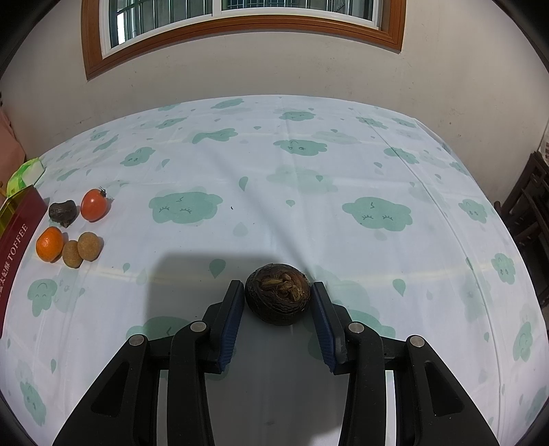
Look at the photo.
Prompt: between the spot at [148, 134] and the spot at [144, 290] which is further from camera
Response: spot at [148, 134]

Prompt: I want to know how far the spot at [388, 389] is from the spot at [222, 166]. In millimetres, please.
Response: 243

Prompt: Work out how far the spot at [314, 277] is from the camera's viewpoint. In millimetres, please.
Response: 135

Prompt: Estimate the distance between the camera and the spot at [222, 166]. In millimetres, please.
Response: 215

